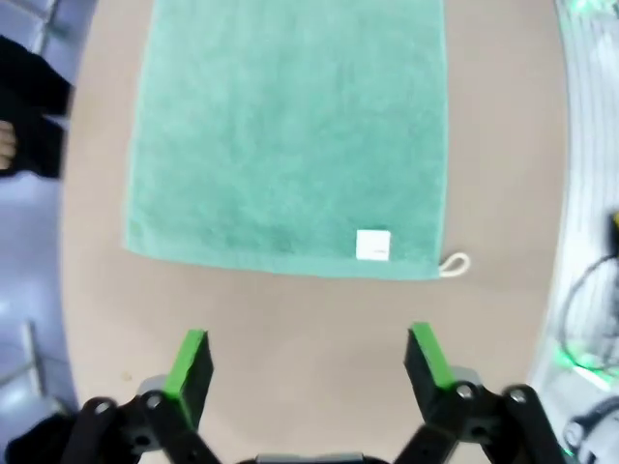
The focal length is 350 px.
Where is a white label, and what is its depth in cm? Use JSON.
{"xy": [372, 244], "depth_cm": 34.0}
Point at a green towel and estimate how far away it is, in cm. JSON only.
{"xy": [288, 147], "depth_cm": 33.6}
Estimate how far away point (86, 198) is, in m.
0.364
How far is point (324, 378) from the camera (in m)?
0.362
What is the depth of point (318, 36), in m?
0.323
